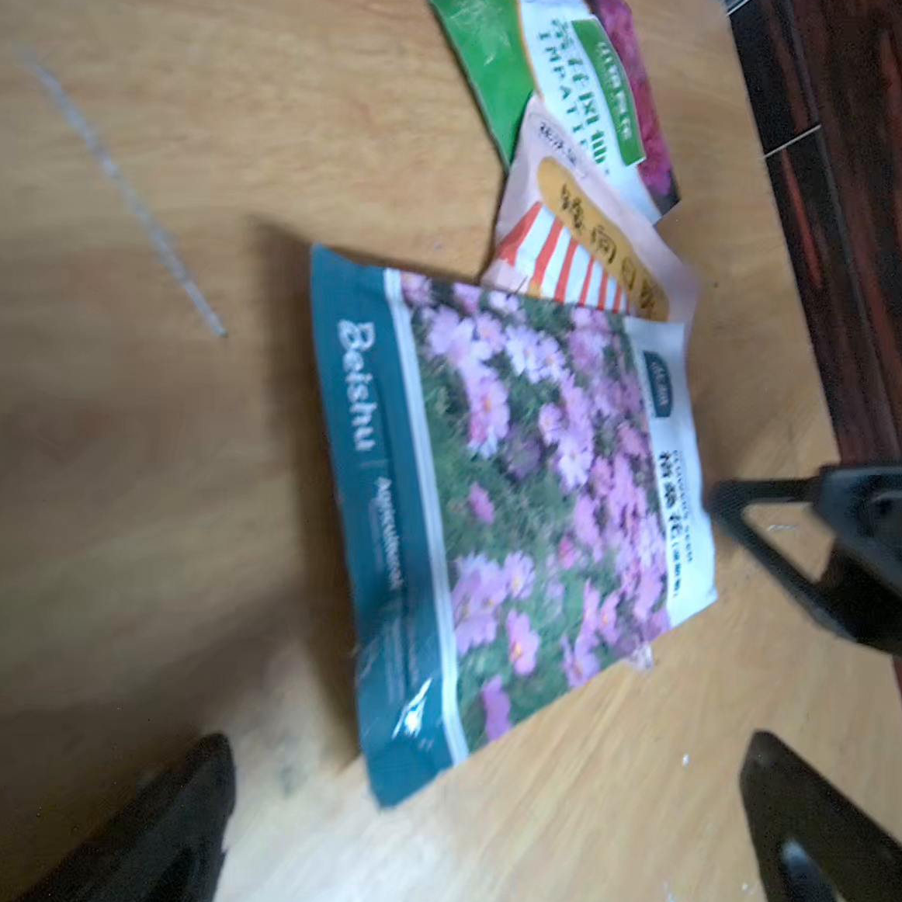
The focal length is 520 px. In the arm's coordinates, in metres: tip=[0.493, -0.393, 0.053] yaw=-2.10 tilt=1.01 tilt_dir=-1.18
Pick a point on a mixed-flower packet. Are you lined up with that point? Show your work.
Mixed-flower packet: pixel (508, 412)
Spot straight below the gripper: (404, 738)
Error right in the image ≈ 0.027 m
Error up in the image ≈ 0.073 m
Image right, in the arm's axes = (cos(yaw), sin(yaw)) = (cos(-2.10), sin(-2.10)) = (-0.505, -0.863)
Image up, in the arm's axes = (-sin(yaw), cos(yaw)) = (0.863, -0.505)
Move = error right × image right + error up × image up = 0.027 × (-0.505, -0.863) + 0.073 × (0.863, -0.505) = (0.049, -0.060) m
Goal = tip + move = (0.493, -0.393) + (0.049, -0.060) = (0.542, -0.453) m
Distance to move = √(0.049² + (-0.060)²) = 0.077 m
Lined up (within 0.02 m)? 0.077 ≥ 0.02, so no
